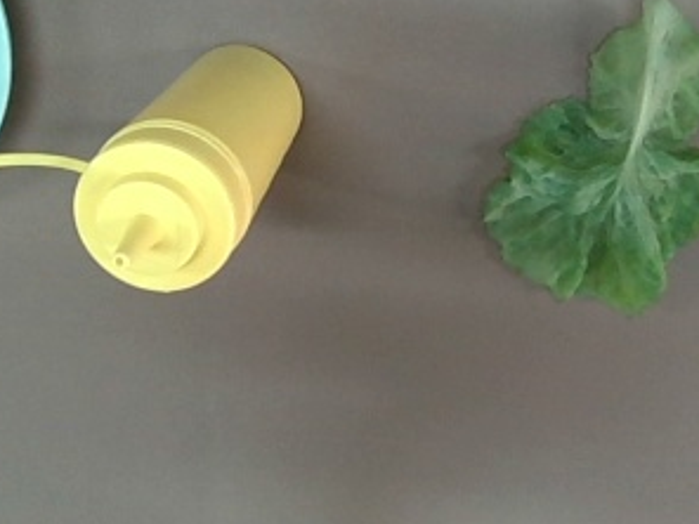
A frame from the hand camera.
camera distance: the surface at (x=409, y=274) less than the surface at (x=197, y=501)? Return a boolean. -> true
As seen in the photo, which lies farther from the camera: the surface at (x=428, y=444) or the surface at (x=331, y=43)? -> surface at (x=428, y=444)
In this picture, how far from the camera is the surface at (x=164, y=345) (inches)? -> 22.3
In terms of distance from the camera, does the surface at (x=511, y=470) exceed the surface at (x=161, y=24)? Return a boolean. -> true
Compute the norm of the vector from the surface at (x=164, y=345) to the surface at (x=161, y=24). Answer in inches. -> 7.7
